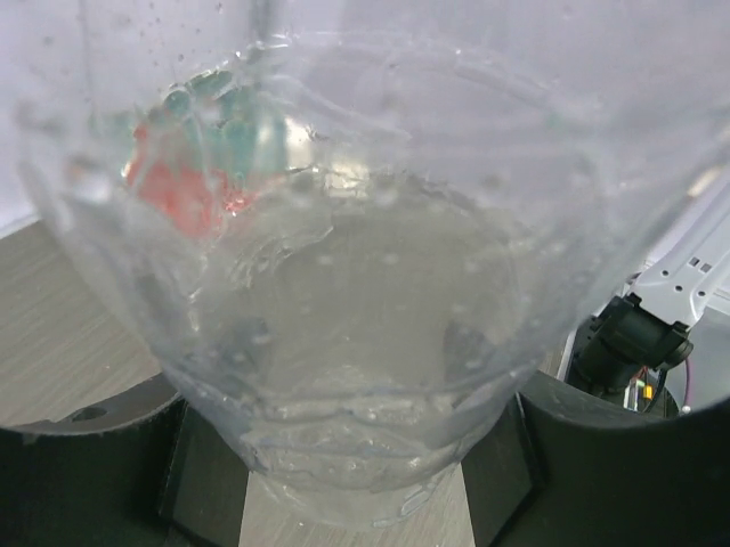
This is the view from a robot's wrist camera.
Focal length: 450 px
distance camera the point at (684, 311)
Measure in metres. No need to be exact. 0.43 m
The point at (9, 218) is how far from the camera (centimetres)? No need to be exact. 61 cm
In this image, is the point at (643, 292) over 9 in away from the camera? yes
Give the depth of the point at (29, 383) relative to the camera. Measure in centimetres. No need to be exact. 45 cm
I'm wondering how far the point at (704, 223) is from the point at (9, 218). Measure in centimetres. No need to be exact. 82 cm
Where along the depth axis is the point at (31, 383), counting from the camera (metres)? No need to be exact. 0.45 m
